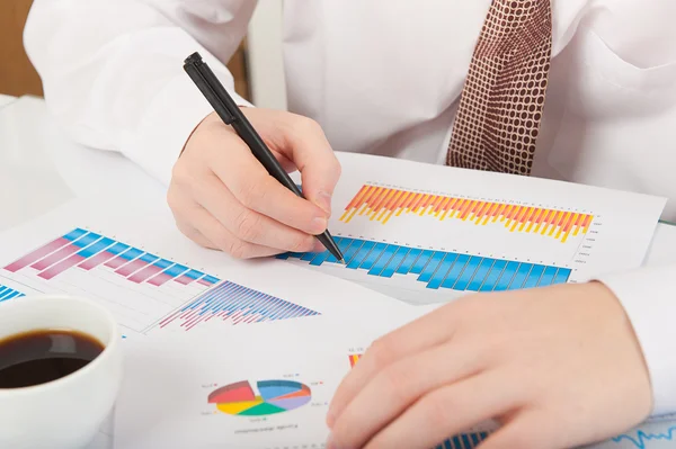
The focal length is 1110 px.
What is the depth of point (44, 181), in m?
0.67
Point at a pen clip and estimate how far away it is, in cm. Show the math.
Position in the image: (207, 86)
Edges: (189, 55), (231, 123)
Size in the image = √((231 - 189)² + (123 - 55)²) = 80 px
Real size ≈ 4.0 cm
Depth = focal length · real size / size in the image = 1110 · 4.0 / 80 = 55.5 cm
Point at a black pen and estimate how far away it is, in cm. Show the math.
Position in the image: (245, 133)
Edges: (188, 56), (344, 261)
Size in the image = √((344 - 188)² + (261 - 56)²) = 258 px
Real size ≈ 13.4 cm
Depth = focal length · real size / size in the image = 1110 · 13.4 / 258 = 57.7 cm
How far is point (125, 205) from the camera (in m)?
0.64
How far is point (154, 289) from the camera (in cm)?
56.1
